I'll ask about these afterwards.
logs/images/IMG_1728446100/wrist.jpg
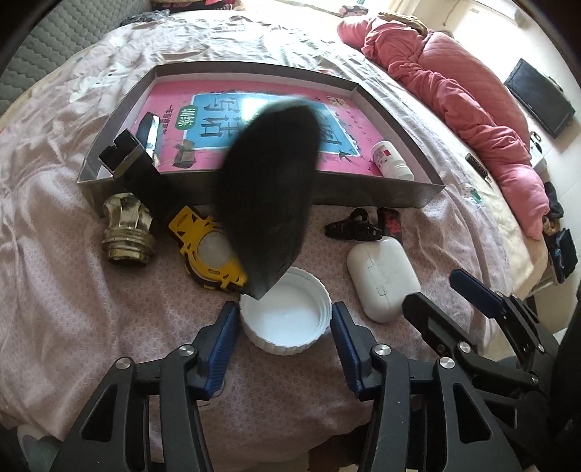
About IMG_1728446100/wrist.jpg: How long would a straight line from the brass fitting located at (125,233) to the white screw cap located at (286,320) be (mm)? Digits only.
100
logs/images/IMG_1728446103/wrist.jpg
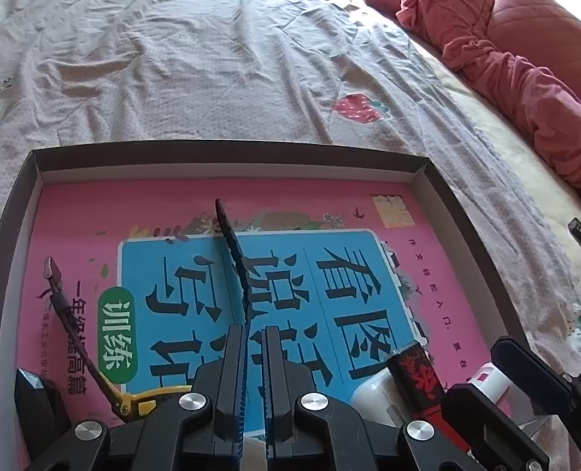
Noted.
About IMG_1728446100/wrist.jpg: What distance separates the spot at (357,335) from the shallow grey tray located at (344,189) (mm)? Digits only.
102
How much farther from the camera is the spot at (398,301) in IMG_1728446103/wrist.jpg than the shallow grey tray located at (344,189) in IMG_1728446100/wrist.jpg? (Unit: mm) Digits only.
54
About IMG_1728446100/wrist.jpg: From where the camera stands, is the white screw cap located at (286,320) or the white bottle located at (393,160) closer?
white screw cap
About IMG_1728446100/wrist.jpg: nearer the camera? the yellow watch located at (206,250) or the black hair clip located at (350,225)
yellow watch
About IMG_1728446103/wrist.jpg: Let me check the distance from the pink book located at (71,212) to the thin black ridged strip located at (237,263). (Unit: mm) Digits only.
109
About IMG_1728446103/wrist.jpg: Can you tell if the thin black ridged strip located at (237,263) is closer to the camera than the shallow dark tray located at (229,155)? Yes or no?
Yes
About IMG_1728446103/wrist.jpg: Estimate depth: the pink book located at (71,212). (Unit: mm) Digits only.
174
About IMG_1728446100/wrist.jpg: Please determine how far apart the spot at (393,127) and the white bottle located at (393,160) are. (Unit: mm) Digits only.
97
